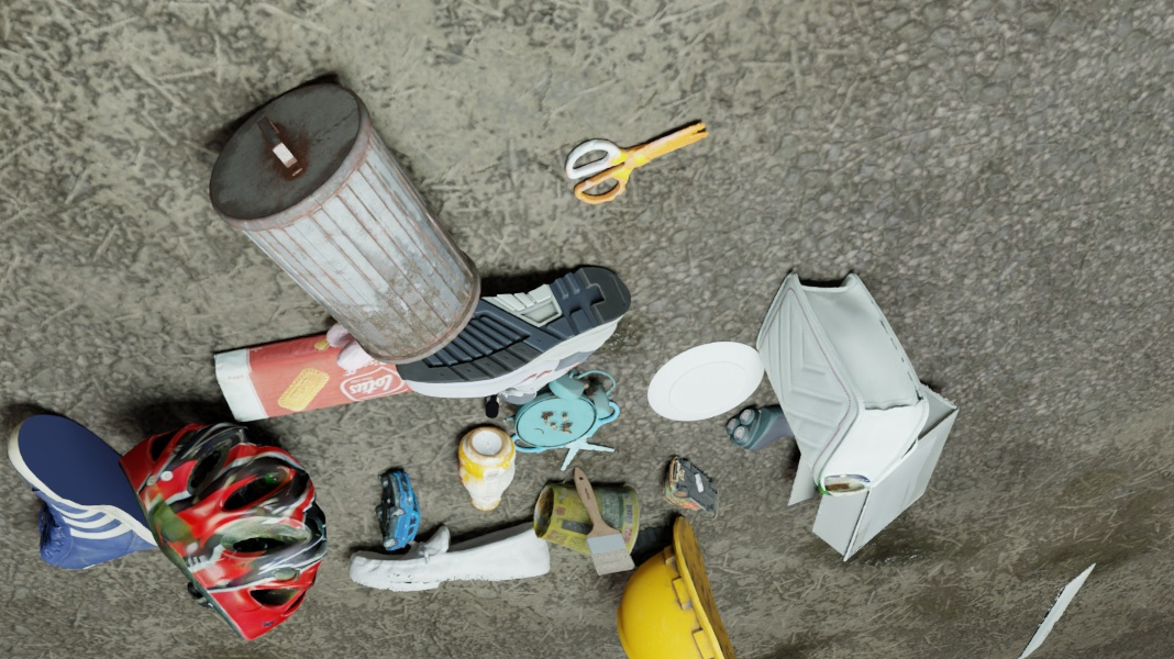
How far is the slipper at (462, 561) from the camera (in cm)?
124.7
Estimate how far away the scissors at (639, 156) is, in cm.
85.6
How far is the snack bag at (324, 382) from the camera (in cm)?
97.1
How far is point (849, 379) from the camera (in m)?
0.97
